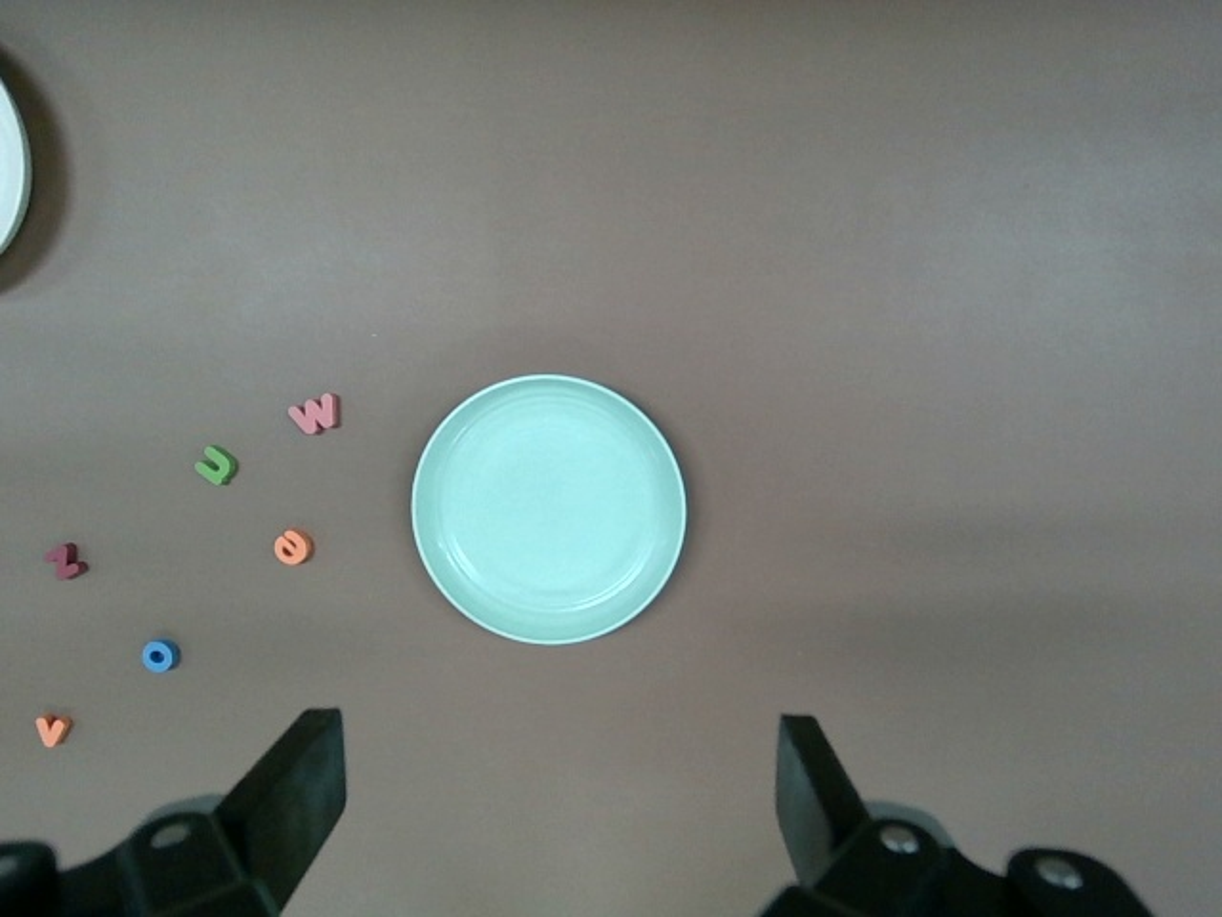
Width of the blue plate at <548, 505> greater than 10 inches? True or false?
False.
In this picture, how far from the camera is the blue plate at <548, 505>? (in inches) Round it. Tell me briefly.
I'd say 22 inches.
